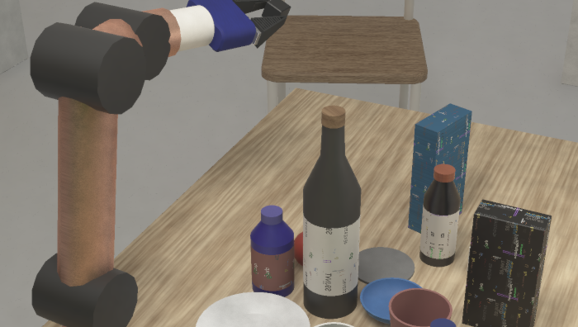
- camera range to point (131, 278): 1.13 m
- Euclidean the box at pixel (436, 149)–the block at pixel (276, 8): 0.31 m
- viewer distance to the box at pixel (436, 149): 1.37 m
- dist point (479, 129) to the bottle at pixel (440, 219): 0.46 m
